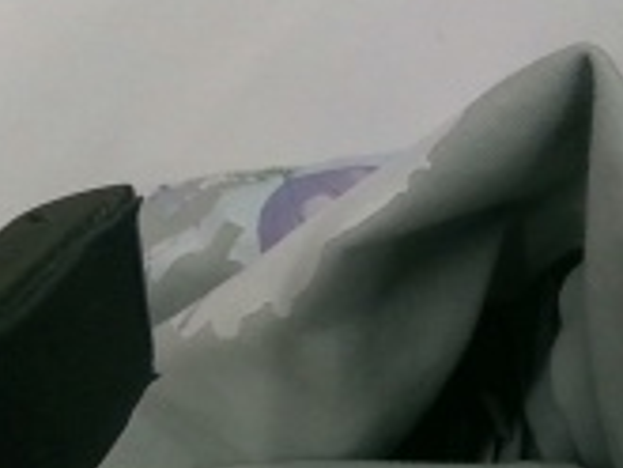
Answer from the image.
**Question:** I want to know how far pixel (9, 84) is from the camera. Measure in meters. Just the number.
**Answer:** 0.331

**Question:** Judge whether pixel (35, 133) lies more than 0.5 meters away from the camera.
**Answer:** no

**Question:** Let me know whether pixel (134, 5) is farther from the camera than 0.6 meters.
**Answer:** no

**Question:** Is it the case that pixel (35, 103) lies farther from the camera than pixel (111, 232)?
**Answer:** yes

